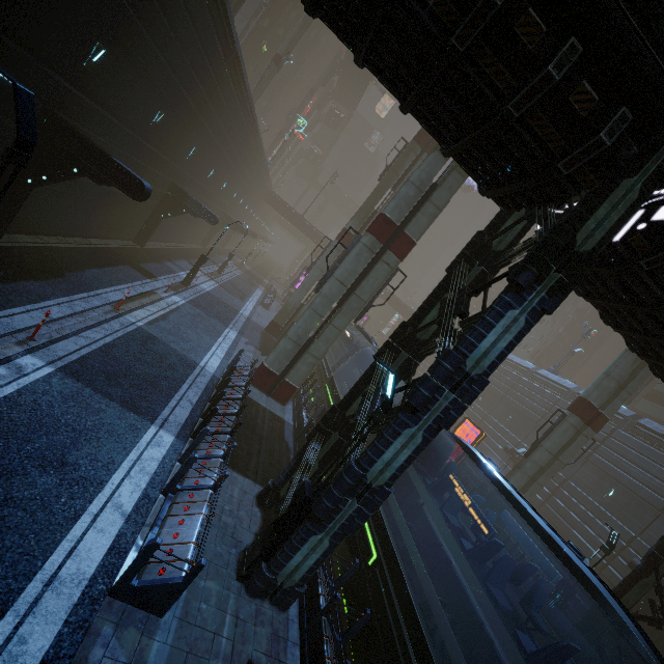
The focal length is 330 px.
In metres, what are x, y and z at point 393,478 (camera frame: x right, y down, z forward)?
(1.27, 3.02, 6.83)

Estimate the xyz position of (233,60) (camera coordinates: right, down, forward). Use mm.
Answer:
(-5782, -15999, 19578)

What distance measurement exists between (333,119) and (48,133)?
77.7m

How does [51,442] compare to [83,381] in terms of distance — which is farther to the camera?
[83,381]

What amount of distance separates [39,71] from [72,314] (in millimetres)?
7155

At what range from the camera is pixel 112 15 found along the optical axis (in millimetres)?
10414

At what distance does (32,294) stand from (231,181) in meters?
28.4

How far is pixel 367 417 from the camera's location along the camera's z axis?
773cm

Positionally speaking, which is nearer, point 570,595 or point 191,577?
point 191,577

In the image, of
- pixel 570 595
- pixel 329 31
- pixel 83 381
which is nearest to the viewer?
pixel 83 381

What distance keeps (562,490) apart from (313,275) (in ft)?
92.7

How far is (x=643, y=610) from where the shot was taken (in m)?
20.7

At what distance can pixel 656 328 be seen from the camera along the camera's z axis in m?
7.69

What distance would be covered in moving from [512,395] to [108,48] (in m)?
43.8

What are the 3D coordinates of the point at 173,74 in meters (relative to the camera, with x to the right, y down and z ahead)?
(-7.27, -11.85, 15.26)

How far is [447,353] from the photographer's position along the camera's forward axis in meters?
6.38

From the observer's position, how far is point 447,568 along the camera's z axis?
9164 mm

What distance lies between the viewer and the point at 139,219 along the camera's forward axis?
72.3ft

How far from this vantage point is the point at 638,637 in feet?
16.6

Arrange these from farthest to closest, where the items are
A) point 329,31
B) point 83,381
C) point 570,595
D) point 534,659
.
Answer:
point 329,31 → point 570,595 → point 83,381 → point 534,659

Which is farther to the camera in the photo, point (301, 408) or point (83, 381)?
point (301, 408)

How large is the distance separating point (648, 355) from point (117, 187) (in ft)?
56.1

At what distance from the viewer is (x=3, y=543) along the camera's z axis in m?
5.11
